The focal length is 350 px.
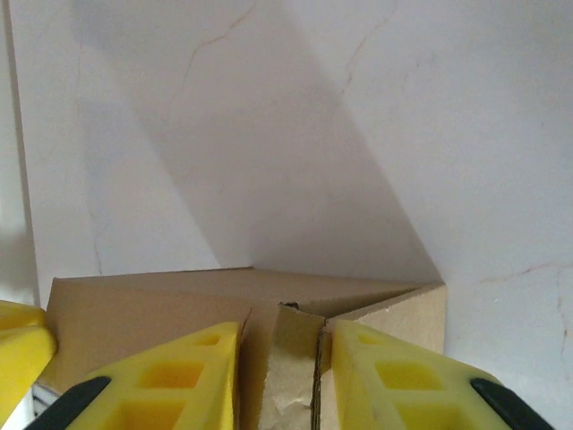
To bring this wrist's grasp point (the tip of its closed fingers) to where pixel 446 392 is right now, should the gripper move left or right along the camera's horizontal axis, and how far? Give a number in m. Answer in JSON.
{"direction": "right", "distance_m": 0.027}

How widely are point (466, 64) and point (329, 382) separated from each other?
18.4 cm

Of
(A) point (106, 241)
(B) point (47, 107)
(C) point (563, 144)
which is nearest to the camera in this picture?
(C) point (563, 144)

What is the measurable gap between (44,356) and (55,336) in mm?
11

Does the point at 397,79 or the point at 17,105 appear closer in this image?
the point at 397,79

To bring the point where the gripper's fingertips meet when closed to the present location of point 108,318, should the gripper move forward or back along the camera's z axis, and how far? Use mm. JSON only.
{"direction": "forward", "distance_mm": 47}

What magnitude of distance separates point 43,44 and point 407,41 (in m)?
0.509

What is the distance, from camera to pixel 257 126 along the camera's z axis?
0.918 ft

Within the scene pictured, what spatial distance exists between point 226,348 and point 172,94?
31.1cm

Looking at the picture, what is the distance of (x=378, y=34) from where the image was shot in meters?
0.219

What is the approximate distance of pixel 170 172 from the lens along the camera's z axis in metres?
0.346

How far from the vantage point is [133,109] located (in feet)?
1.226

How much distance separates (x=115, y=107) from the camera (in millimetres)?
394

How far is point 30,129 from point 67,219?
0.169 m

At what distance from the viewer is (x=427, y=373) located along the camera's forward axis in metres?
0.069

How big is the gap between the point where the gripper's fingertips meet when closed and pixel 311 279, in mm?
122

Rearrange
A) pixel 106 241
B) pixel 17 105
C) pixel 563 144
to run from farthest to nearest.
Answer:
1. pixel 17 105
2. pixel 106 241
3. pixel 563 144

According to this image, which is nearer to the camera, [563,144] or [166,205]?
[563,144]

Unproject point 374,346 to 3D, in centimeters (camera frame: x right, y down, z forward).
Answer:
(2.0, 2.9, 7.9)

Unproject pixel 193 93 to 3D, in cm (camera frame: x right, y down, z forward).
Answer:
(-8.2, -11.0, 31.8)

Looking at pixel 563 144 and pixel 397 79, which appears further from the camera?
pixel 397 79

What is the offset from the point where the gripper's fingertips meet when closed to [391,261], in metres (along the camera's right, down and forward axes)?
(0.067, -0.004, 0.131)

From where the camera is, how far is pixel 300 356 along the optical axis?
0.091 meters

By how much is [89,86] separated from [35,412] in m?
0.562

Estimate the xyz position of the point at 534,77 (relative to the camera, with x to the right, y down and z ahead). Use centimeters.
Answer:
(12.6, -6.9, 17.6)

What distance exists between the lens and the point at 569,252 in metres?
0.173

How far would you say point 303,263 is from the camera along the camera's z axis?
26.4 centimetres
